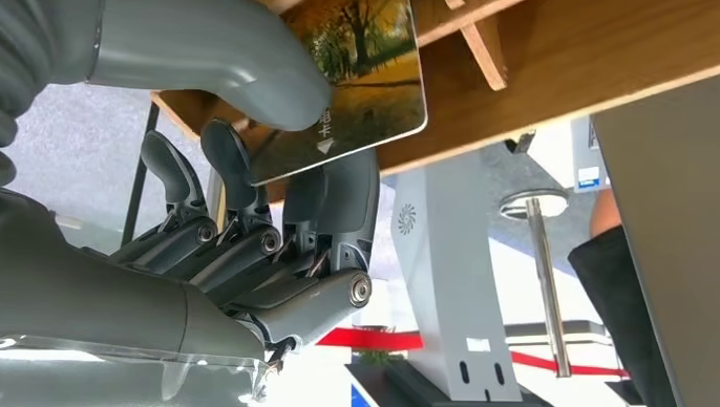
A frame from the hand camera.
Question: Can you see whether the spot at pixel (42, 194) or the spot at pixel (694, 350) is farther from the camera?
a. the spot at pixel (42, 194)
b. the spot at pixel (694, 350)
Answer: a. the spot at pixel (42, 194)

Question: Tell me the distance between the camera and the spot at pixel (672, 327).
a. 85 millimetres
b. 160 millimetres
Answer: b. 160 millimetres

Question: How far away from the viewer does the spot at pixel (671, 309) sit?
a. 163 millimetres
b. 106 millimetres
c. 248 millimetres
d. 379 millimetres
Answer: a. 163 millimetres

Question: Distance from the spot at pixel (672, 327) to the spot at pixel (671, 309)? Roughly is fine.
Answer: 6 millimetres

